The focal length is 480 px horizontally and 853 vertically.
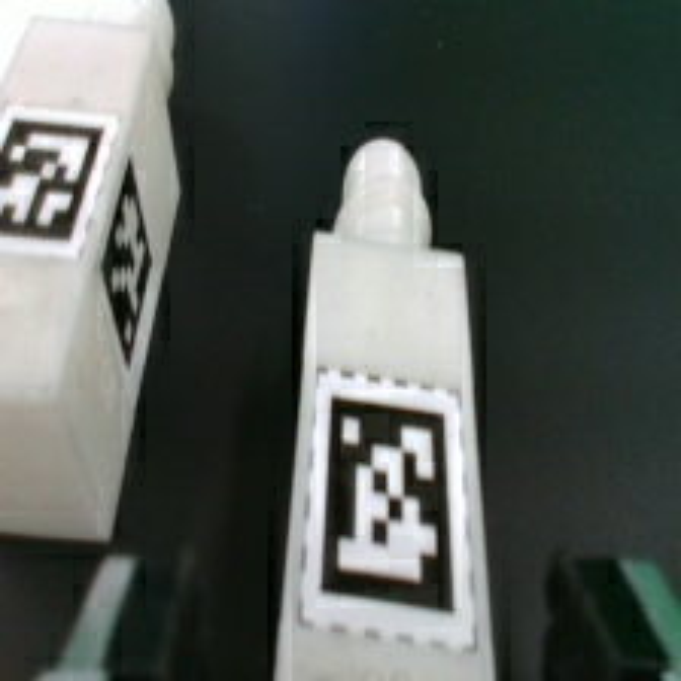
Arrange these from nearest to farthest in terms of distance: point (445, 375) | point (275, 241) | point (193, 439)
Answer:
point (445, 375), point (193, 439), point (275, 241)

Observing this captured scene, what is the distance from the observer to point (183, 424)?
114mm

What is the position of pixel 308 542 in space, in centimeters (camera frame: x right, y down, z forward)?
(-0.6, 1.8, 7.2)

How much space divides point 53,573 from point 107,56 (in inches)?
2.59

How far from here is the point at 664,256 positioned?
14.6 centimetres

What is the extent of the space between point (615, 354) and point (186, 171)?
126mm

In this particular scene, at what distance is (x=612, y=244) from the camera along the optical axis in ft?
0.481

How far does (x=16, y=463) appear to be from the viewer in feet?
0.287

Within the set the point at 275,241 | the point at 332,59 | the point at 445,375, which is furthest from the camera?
the point at 332,59

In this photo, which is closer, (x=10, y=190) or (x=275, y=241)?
(x=10, y=190)

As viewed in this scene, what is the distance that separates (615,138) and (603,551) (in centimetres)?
9.3

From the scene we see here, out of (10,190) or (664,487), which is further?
(664,487)

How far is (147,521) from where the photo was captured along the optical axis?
0.104 m

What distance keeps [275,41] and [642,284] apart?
0.418ft

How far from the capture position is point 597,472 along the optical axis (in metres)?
0.117

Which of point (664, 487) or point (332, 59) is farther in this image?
point (332, 59)

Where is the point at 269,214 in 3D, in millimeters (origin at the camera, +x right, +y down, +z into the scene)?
(-22, -20, 141)

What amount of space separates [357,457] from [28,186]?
73 millimetres

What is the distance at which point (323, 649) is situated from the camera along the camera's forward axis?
67 mm

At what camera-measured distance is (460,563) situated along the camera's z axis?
0.073m

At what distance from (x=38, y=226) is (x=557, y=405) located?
0.119 metres

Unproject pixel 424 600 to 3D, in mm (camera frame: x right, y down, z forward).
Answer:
(12, 22, 70)

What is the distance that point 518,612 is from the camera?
0.103 m
